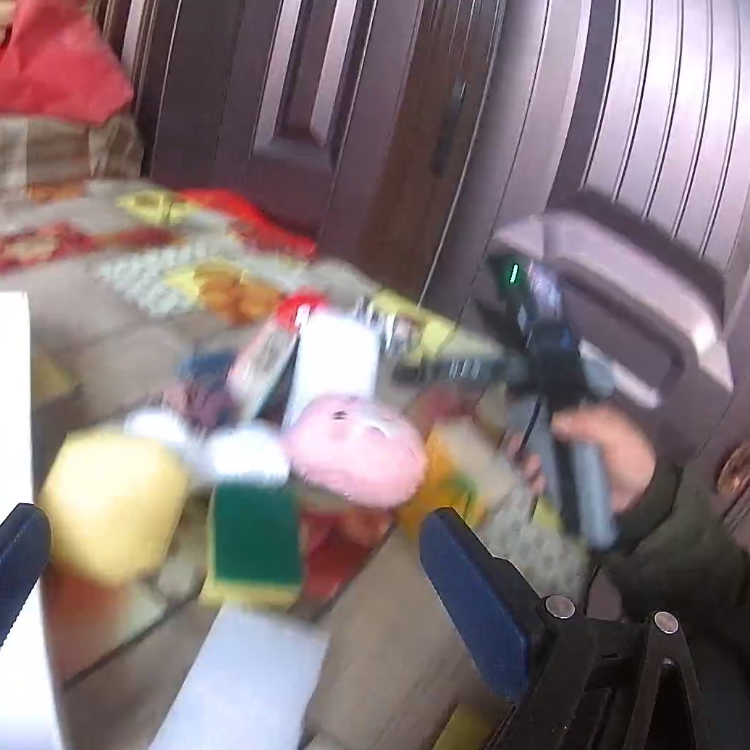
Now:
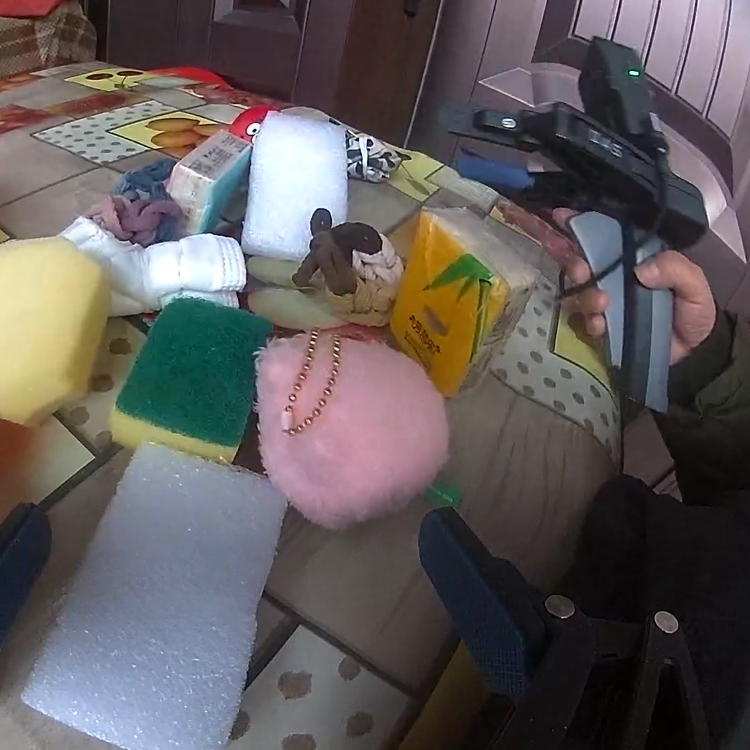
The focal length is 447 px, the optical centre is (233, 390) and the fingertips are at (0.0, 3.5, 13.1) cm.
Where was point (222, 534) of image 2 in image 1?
[282, 663]
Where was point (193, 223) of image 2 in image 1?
[246, 411]
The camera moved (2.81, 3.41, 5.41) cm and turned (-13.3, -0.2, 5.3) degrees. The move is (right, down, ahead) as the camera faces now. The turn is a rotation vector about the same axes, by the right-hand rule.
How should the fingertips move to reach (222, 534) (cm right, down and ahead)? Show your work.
Match in image 1: (282, 663)
Lens distortion: too large to triangulate
Estimated depth ≈ 11.9 cm
Right of the camera ≈ -0.3 cm
Down from the camera ≈ 4.0 cm
From the fingertips = (right, down, depth) - fingertips = (-0.3, 4.0, 11.9) - (0.0, 3.5, 13.1) = (-0.3, 0.5, -1.2) cm
Would the fingertips close on that exact spot? yes
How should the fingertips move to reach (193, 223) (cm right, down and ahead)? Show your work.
Match in image 1: (246, 411)
Lens distortion: too large to triangulate
Estimated depth ≈ 21.4 cm
Right of the camera ≈ -2.0 cm
Down from the camera ≈ -8.5 cm
From the fingertips = (right, down, depth) - fingertips = (-2.0, -8.5, 21.4) - (0.0, 3.5, 13.1) = (-2.0, -12.0, 8.3) cm
Would the fingertips close on that exact spot? no
